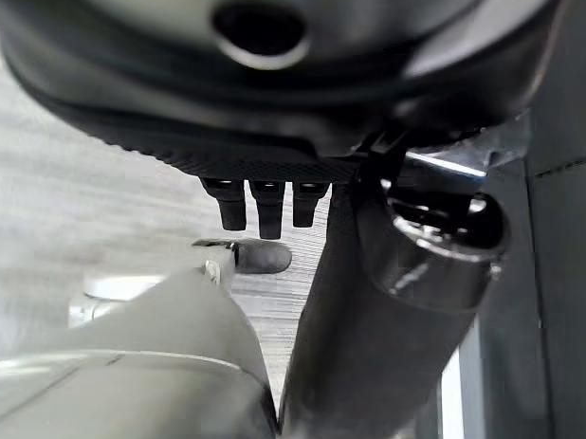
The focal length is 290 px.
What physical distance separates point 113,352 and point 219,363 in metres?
0.043

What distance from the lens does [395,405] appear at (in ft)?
0.284

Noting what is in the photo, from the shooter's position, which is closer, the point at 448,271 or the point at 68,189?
the point at 448,271

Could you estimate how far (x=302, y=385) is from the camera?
0.340 feet

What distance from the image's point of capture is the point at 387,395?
8.5 cm

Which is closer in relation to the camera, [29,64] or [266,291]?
[29,64]

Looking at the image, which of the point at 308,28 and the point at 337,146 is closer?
the point at 308,28

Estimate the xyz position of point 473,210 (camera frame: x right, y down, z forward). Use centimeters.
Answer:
(4.6, -0.2, 7.1)

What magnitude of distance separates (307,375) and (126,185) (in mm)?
562

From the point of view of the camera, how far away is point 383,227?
0.069 metres

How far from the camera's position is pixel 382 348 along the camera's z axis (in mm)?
78

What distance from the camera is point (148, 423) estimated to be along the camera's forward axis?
86 millimetres

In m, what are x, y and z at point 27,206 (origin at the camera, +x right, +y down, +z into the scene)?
(-0.442, -0.021, 0.502)

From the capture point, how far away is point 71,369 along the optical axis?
0.110m

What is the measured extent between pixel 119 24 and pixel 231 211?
11.5 cm

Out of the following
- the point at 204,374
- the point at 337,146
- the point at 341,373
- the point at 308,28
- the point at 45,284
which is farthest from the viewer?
the point at 45,284

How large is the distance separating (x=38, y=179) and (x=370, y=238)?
25.00 inches

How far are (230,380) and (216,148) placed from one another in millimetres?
102

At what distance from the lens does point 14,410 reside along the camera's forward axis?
0.086 metres

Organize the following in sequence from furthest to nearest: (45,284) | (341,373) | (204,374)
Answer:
(45,284), (204,374), (341,373)

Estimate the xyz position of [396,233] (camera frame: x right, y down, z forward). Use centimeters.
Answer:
(2.4, 0.3, 6.6)

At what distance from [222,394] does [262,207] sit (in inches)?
4.03

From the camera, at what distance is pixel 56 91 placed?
2.26 inches
